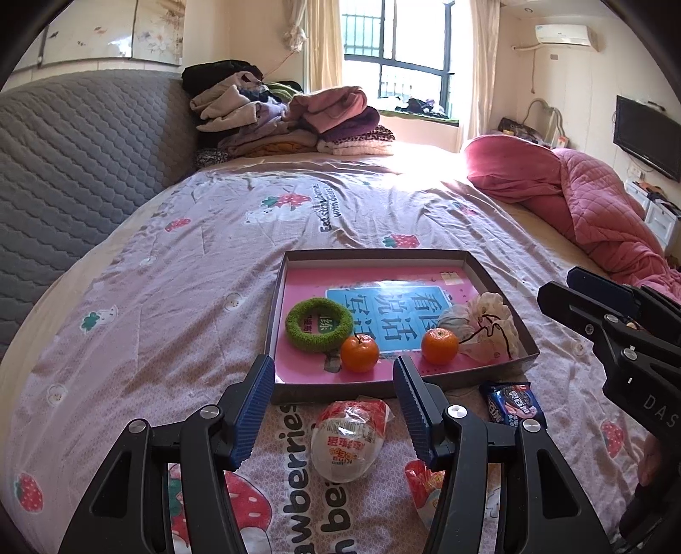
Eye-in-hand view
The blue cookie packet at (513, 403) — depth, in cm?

19.4

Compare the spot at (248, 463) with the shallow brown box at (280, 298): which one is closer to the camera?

spot at (248, 463)

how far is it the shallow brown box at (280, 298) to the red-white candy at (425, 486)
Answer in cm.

26.9

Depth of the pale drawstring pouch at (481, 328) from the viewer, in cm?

25.1

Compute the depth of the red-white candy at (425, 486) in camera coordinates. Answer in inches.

5.4

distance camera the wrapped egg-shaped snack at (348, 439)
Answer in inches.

6.4

